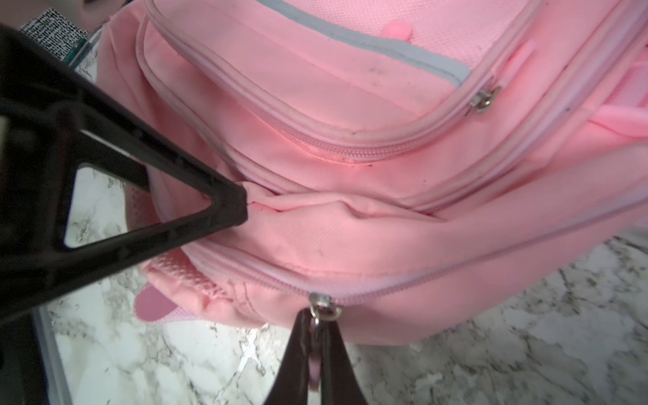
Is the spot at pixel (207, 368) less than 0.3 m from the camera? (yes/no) Yes.
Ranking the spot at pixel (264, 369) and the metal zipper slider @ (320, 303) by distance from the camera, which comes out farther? The spot at pixel (264, 369).
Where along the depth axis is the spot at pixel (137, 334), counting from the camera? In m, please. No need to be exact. 0.16 m.
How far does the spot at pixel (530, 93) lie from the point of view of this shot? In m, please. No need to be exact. 0.10 m.
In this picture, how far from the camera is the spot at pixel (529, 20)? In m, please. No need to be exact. 0.10 m.
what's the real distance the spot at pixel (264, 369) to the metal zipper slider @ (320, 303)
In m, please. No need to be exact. 0.07 m.
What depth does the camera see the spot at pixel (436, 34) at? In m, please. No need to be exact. 0.11 m.
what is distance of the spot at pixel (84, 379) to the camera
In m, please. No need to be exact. 0.15 m.
